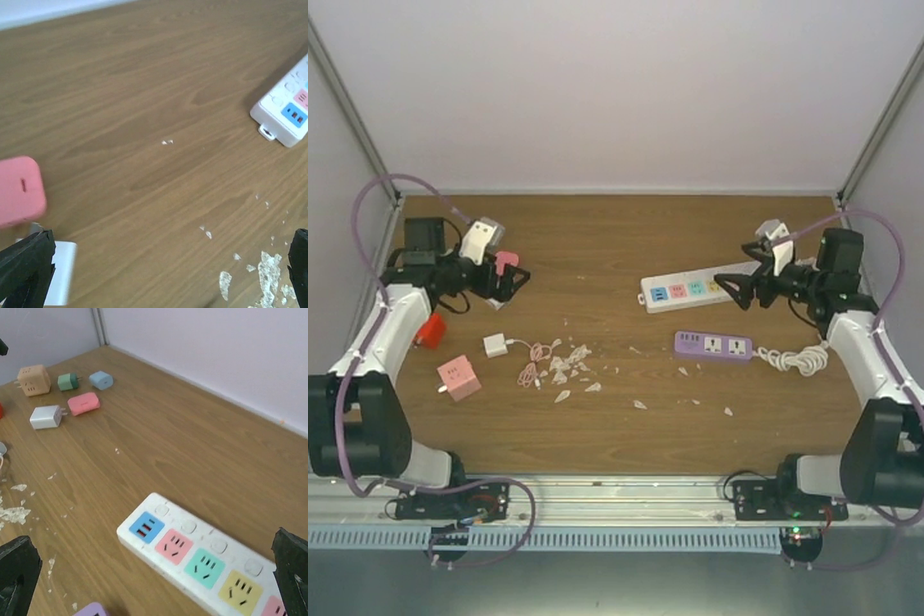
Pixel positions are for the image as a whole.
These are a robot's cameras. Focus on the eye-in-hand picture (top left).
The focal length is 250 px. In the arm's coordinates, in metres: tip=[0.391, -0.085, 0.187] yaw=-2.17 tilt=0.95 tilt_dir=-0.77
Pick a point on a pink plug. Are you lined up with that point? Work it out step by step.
Pink plug: pixel (9, 191)
Going straight down, the gripper lands at: (130, 273)
Gap right in the picture ≈ -0.123 m
Gap up in the picture ≈ 0.070 m
Picture right, in the arm's axes = (cos(yaw), sin(yaw)) = (cos(-2.17), sin(-2.17)) = (-0.564, -0.826)
Picture up, in the arm's axes = (-sin(yaw), cos(yaw)) = (0.826, -0.564)
Move = gap right × picture right + gap up × picture up = -0.123 × (-0.564, -0.826) + 0.070 × (0.826, -0.564) = (0.127, 0.062) m
Target = tip + move = (0.391, -0.085) + (0.127, 0.062) = (0.518, -0.023) m
Distance to move = √(0.127² + 0.062²) = 0.141 m
Lined up (within 0.02 m)? 0.141 ≥ 0.02, so no
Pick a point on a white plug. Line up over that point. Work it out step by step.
White plug: pixel (60, 270)
Going straight down, the gripper lands at: (130, 273)
Gap right in the picture ≈ -0.062 m
Gap up in the picture ≈ 0.000 m
Picture right, in the arm's axes = (cos(yaw), sin(yaw)) = (cos(-2.17), sin(-2.17)) = (-0.564, -0.826)
Picture up, in the arm's axes = (-sin(yaw), cos(yaw)) = (0.826, -0.564)
Move = gap right × picture right + gap up × picture up = -0.062 × (-0.564, -0.826) + 0.000 × (0.826, -0.564) = (0.035, 0.051) m
Target = tip + move = (0.391, -0.085) + (0.035, 0.051) = (0.426, -0.034) m
Distance to move = √(0.035² + 0.051²) = 0.062 m
Already lined up (within 0.02 m)? 0.062 ≥ 0.02, so no
